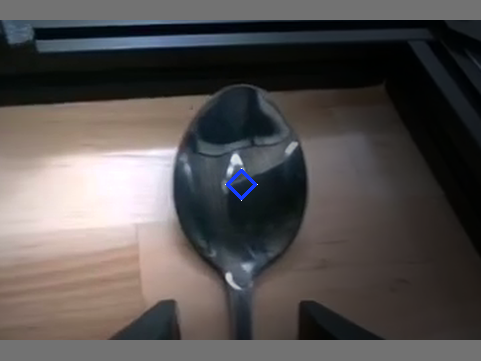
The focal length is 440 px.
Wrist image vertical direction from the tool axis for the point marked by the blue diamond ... up
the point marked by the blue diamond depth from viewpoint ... 104 mm
